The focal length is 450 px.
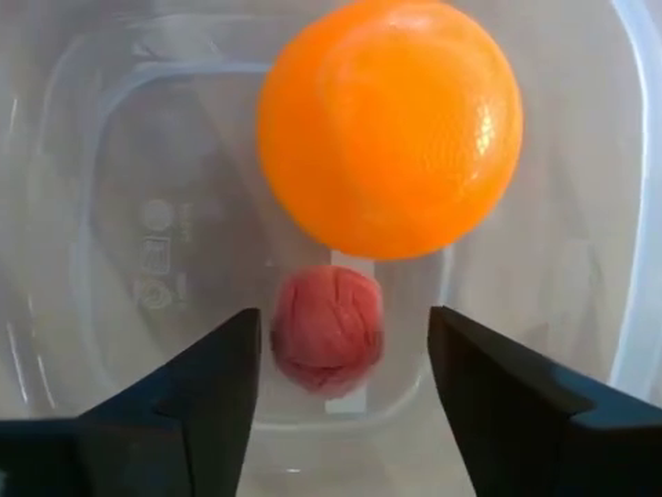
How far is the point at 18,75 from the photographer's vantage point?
11.3cm

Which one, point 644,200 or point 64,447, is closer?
point 64,447

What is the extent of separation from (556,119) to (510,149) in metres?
0.058

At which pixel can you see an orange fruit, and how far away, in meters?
(389, 124), 0.078 meters

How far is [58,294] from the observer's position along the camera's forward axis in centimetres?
12.3

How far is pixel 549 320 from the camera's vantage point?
0.466 ft

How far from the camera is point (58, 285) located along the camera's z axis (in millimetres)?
123

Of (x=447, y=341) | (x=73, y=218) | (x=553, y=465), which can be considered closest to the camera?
(x=553, y=465)

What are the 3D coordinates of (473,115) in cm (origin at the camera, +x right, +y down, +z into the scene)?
(2.5, -2.3, 8.0)

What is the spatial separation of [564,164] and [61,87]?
143 mm

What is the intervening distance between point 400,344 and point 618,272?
2.81 inches

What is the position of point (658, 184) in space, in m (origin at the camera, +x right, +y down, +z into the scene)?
(0.099, -0.019, 0.139)

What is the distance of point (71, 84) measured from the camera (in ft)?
0.379

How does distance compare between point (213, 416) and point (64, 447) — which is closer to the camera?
point (64, 447)

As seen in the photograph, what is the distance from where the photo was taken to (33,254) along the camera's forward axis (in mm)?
121

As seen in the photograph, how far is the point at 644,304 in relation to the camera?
145 mm

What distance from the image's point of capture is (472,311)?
0.138 metres

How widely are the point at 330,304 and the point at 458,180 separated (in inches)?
1.74
